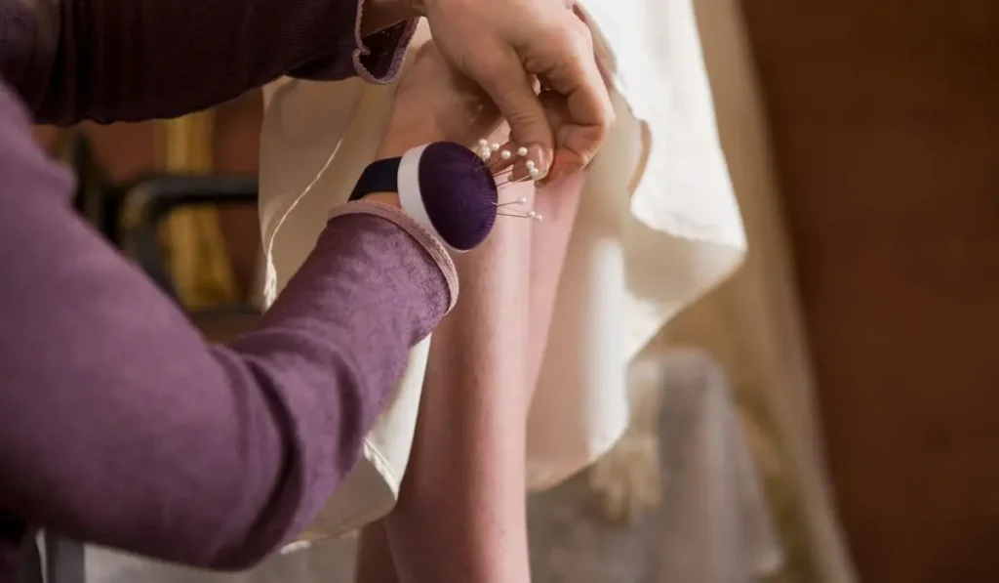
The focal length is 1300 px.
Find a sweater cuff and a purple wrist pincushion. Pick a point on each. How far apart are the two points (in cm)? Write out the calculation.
Sweater cuff: pixel (414, 233), depth ≈ 85.9 cm
Purple wrist pincushion: pixel (439, 191), depth ≈ 87.4 cm
Offset in the image plane ≈ 3.3 cm
Depth offset = 87.4 - 85.9 = 1.5 cm
Distance = √(offset in the image plane² + depth offset²) = √(3.3² + 1.5²) = 3.6 cm
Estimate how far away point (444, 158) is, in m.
0.89
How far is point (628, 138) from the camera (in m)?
1.17
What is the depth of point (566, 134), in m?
0.99
